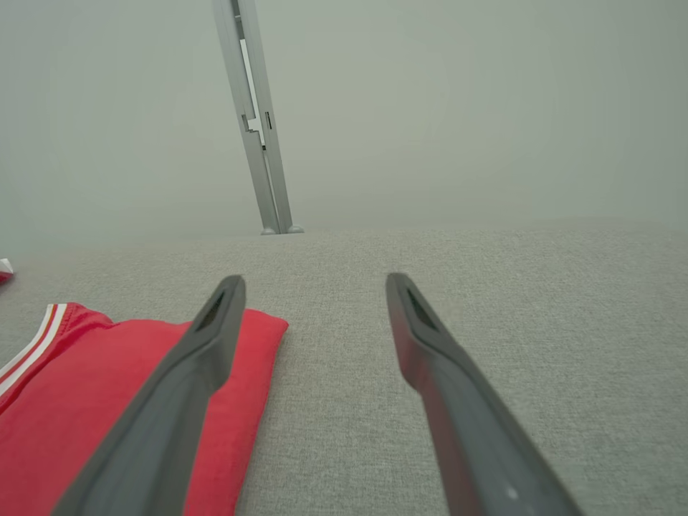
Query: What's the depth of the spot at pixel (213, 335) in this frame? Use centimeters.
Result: Its depth is about 8.2 centimeters.
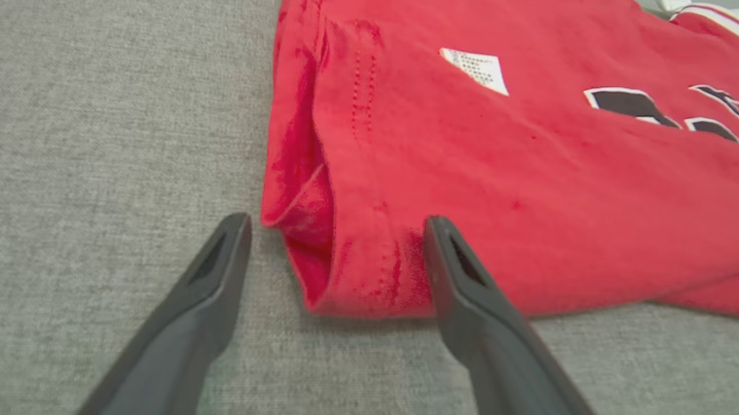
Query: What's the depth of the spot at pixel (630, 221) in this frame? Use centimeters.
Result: Its depth is about 14.7 centimeters.
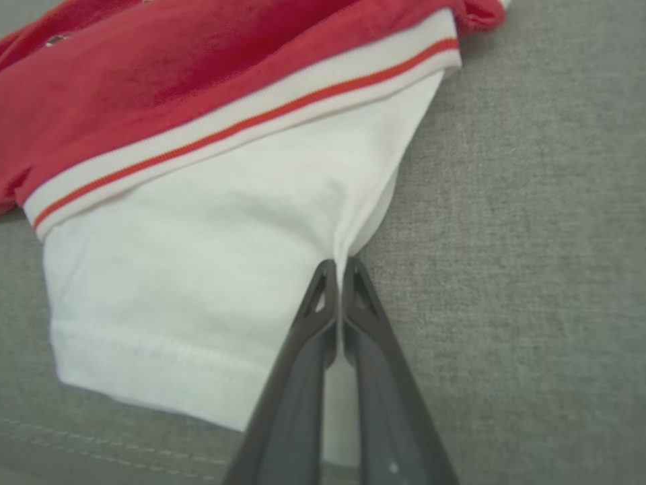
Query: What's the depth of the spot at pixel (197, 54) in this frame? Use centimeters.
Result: Its depth is about 11.7 centimeters.
